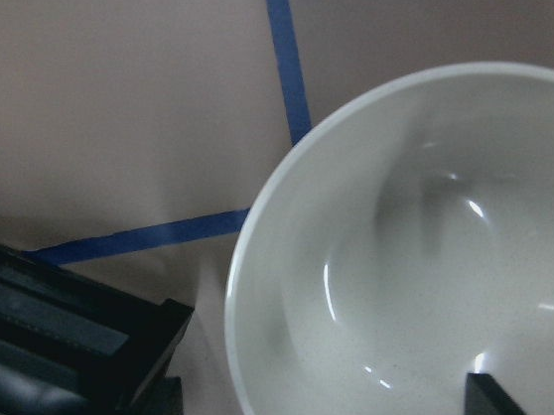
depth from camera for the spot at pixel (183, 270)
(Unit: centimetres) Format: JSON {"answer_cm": 21.2}
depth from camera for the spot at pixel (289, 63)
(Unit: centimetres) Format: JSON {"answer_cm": 20.1}
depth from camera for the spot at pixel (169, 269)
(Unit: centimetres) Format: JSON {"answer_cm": 21.2}
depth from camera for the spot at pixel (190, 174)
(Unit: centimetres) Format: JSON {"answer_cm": 20.7}
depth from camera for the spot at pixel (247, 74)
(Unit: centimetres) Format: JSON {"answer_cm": 20.2}
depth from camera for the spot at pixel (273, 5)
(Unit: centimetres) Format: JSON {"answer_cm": 19.9}
